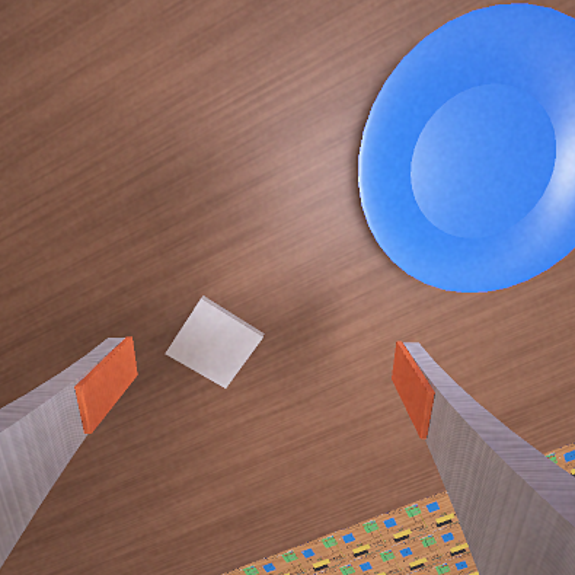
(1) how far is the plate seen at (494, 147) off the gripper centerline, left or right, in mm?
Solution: Right: 144 mm
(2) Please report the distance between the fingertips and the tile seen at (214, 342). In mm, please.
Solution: Approx. 134 mm
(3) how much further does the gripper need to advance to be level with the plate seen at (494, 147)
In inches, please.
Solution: Approx. 4.8 in
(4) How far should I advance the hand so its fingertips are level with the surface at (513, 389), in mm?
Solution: Approx. 122 mm
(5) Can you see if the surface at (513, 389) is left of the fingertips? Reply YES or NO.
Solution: NO
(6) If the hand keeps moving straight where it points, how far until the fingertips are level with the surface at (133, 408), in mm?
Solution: Approx. 119 mm
